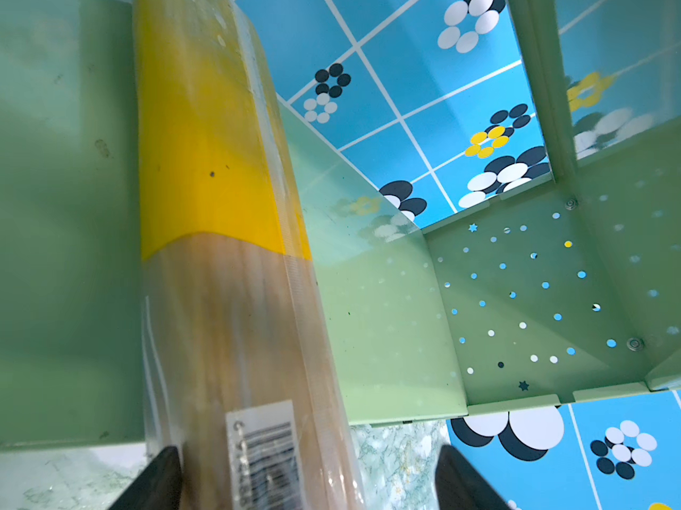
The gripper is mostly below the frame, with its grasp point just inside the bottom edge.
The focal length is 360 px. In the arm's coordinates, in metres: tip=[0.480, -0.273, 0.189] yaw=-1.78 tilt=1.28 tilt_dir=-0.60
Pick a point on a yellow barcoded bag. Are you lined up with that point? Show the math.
Yellow barcoded bag: at (217, 184)
Spot straight below the gripper: (277, 468)
Error right in the image ≈ -0.035 m
Error up in the image ≈ 0.076 m
Image right, in the arm's axes = (cos(yaw), sin(yaw)) = (cos(-1.78), sin(-1.78)) = (-0.208, -0.978)
Image up, in the arm's axes = (-sin(yaw), cos(yaw)) = (0.978, -0.208)
Move = error right × image right + error up × image up = -0.035 × (-0.208, -0.978) + 0.076 × (0.978, -0.208) = (0.082, 0.018) m
New position = tip + move = (0.480, -0.273) + (0.082, 0.018) = (0.562, -0.255) m
Length of the move = √(0.082² + 0.018²) = 0.084 m
Lined up (within 0.02 m)? 0.084 ≥ 0.02, so no
